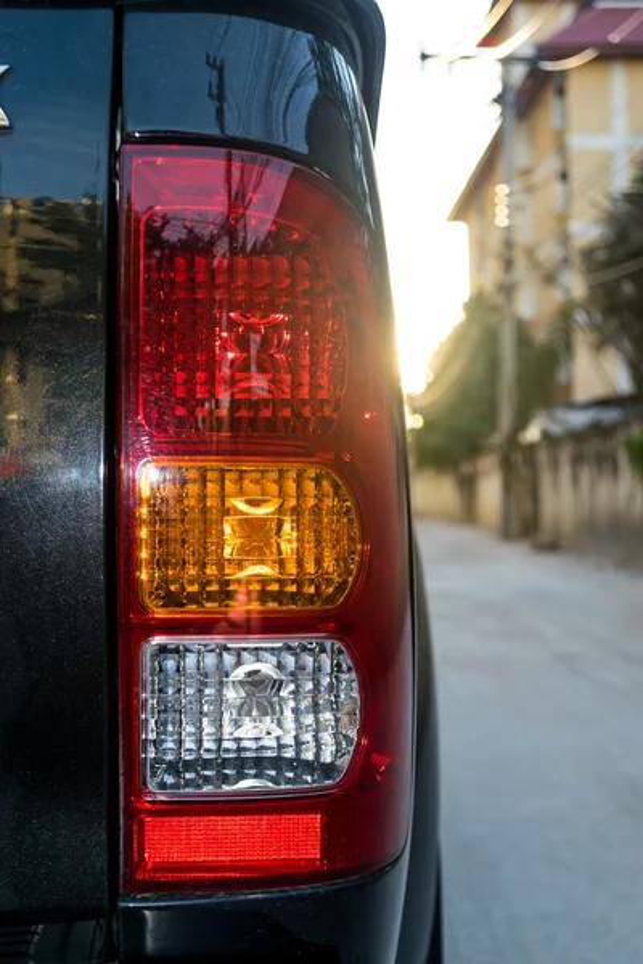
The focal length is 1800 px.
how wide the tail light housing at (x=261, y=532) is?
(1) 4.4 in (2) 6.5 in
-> 2
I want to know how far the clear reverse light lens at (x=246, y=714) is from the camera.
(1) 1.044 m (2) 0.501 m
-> 1
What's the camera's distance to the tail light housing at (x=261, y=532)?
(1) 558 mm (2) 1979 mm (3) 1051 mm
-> 3
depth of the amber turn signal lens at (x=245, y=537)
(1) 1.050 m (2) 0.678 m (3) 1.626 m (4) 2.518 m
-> 1
